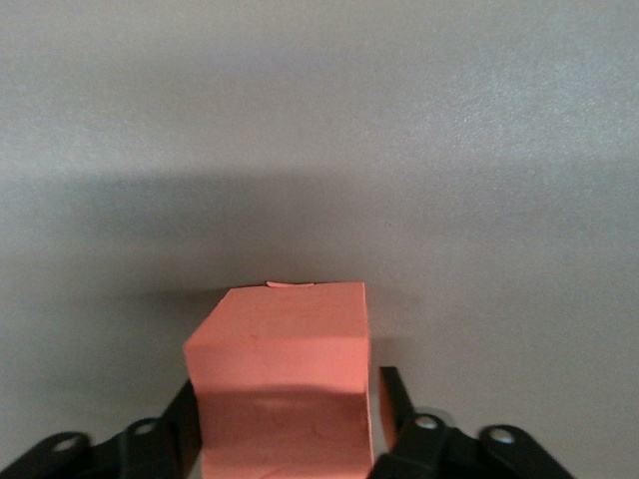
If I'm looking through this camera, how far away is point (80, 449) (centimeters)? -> About 10.1cm.
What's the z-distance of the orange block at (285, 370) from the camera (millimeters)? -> About 122mm.
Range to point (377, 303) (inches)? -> 6.7in, roughly.
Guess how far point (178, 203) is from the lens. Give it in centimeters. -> The camera is 16.8cm from point (178, 203).
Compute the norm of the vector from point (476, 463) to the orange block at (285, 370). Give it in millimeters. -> It comes to 59mm.
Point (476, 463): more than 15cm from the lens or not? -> no
